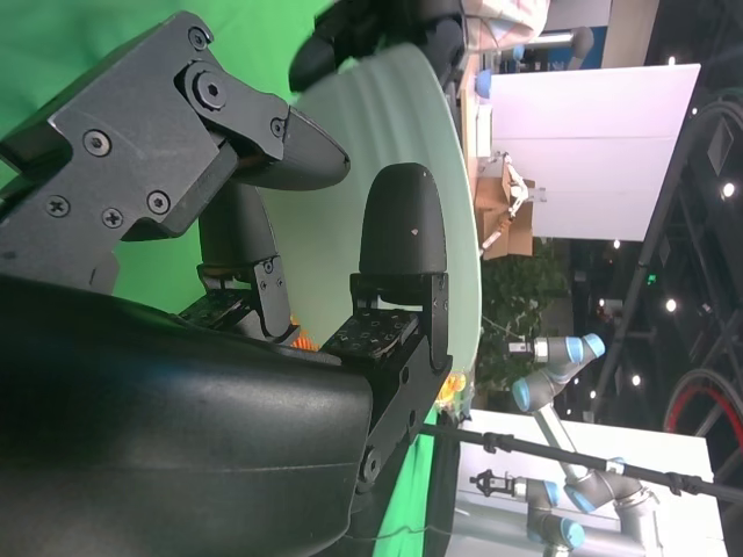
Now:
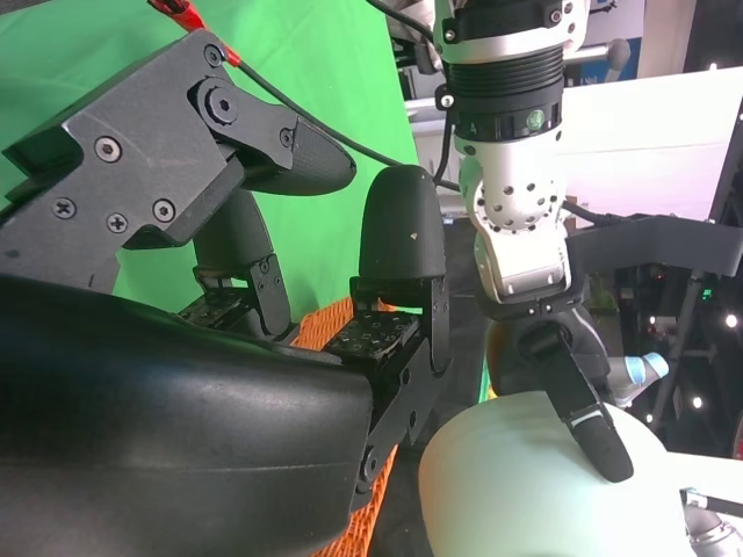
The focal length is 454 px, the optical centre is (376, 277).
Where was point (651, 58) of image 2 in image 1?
[616, 48]
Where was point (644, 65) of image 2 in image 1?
[609, 54]
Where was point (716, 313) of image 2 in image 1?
[659, 298]
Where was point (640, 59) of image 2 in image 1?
[605, 48]
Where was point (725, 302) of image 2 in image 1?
[666, 287]
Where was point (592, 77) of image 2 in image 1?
[559, 62]
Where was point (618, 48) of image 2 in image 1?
[581, 36]
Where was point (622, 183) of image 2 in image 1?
[579, 170]
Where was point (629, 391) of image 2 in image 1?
[568, 369]
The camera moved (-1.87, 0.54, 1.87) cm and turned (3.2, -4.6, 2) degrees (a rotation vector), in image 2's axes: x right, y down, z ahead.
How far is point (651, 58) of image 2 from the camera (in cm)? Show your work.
In image 1: (616, 48)
Lens distortion: small
With the camera's turn undone = (616, 48) rotated by (-3.2, 4.6, -2) degrees = (649, 60)
Disparity in x = 649 - 651 = -2 px, too small to triangulate
Depth by eye ≈ 432.2 cm
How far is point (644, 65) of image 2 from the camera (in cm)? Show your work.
In image 1: (609, 54)
Lens distortion: small
With the camera's turn undone = (609, 54) rotated by (-3.2, 4.6, -2) degrees = (642, 67)
Disparity in x = 642 - 644 = -2 px, too small to triangulate
Depth by eye ≈ 436.4 cm
